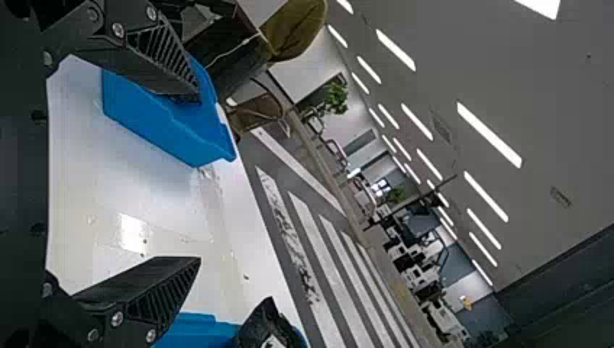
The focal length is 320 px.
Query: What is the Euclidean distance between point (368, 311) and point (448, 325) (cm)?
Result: 550.9 centimetres
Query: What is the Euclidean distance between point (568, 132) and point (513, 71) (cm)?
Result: 76.3 centimetres
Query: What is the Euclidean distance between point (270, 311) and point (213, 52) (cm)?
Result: 166.2 centimetres
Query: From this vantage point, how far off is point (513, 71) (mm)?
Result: 3090 millimetres
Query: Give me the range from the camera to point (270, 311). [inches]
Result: 12.2 inches
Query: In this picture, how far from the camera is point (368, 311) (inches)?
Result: 156.9 inches
